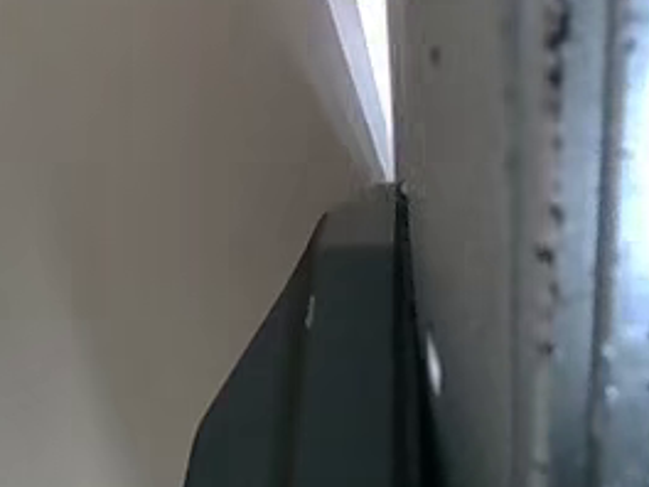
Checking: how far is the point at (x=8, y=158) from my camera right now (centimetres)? Around 11.0 cm
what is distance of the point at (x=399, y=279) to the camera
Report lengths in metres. Around 0.073 m
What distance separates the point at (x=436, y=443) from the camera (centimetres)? Around 6.3 cm
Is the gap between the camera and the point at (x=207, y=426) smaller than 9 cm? Yes
